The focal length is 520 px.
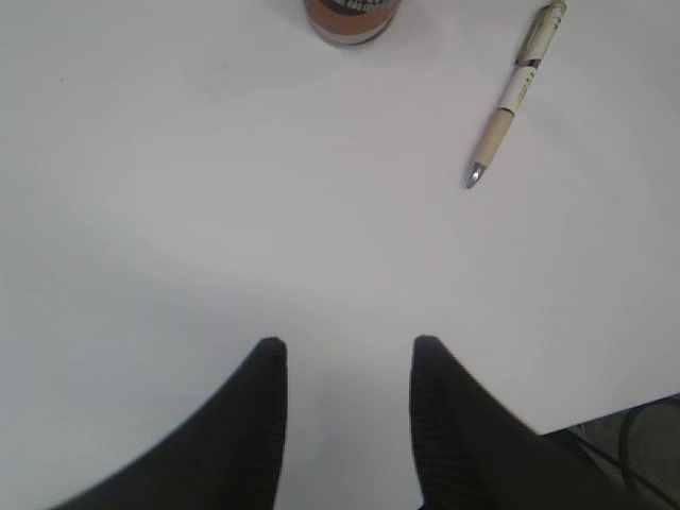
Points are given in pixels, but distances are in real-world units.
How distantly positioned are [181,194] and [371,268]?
0.12 metres

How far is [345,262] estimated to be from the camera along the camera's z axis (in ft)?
1.03

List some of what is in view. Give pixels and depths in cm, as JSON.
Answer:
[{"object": "coffee bottle", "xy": [353, 16], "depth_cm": 28.5}, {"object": "beige pen", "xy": [514, 94], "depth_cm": 33.5}]

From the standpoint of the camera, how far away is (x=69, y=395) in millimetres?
285

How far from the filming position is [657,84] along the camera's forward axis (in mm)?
360

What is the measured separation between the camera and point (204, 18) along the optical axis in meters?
0.32

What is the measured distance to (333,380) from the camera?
308 mm

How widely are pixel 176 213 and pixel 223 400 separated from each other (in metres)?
0.23

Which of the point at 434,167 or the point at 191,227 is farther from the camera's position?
the point at 434,167

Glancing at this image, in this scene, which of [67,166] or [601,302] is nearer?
[67,166]

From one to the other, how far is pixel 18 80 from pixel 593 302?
36.9 centimetres

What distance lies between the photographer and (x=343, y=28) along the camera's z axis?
0.983ft

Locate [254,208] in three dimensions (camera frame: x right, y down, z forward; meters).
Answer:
(-0.051, -0.017, 0.310)

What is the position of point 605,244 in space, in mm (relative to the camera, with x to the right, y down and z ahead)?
(173, 5, 344)

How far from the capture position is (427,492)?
10.4 cm

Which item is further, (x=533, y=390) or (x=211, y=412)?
(x=533, y=390)

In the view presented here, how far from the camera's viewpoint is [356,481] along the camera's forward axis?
1.001 ft

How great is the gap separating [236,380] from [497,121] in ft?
0.92
